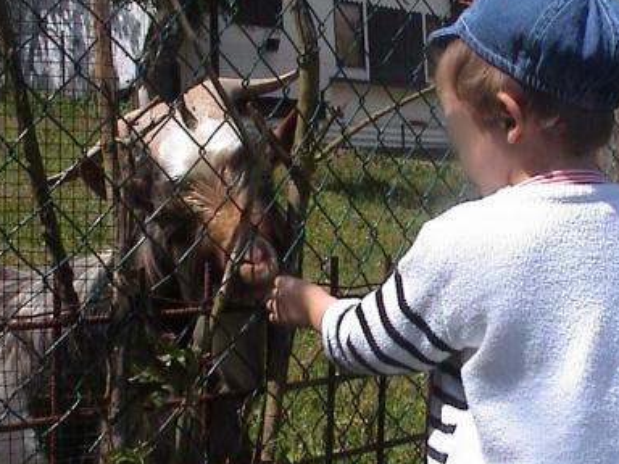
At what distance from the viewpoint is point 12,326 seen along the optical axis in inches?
103

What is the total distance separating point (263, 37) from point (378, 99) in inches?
89.3

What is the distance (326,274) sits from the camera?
329 centimetres

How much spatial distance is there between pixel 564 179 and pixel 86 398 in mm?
1174

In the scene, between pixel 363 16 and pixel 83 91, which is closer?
pixel 83 91

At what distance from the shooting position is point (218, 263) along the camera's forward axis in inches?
120

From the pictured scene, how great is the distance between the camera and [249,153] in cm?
280

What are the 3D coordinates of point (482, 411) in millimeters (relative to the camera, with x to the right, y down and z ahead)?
(301, 312, 2178)

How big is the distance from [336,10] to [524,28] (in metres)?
1.38

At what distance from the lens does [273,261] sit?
2835 millimetres

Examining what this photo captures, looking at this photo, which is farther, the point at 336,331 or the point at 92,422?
the point at 92,422

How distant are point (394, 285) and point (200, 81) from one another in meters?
0.70

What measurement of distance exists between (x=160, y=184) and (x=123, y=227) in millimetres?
475

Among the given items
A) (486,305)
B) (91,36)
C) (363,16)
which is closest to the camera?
(486,305)

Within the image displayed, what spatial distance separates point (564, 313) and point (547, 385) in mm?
127

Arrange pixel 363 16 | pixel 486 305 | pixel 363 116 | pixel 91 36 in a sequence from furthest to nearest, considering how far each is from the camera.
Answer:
1. pixel 363 16
2. pixel 363 116
3. pixel 91 36
4. pixel 486 305

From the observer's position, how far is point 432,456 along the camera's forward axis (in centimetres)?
232

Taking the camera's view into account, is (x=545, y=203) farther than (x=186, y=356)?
No

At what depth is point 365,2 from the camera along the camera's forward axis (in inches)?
141

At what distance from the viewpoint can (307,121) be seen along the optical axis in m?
2.87

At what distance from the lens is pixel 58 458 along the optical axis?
3049 mm

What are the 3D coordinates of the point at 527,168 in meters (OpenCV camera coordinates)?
(0.38, -0.11, 2.20)

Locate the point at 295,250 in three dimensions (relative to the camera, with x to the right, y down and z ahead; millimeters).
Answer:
(-32, 43, 2917)
